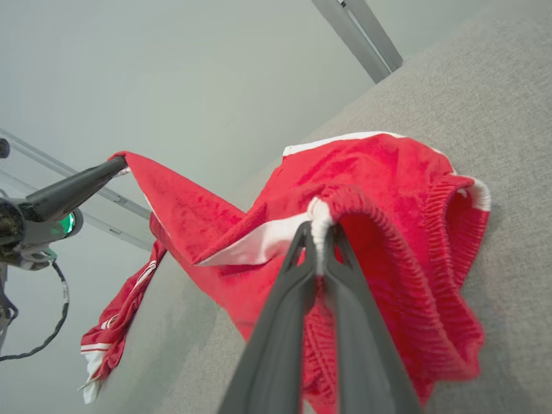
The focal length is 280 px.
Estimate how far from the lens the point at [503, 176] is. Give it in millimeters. 147 mm
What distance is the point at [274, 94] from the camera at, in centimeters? 69.3 cm
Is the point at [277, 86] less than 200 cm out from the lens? yep
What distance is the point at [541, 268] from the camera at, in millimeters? 113 mm
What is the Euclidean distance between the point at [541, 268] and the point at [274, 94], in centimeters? 66.6 cm
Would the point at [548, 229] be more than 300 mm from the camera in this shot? nope
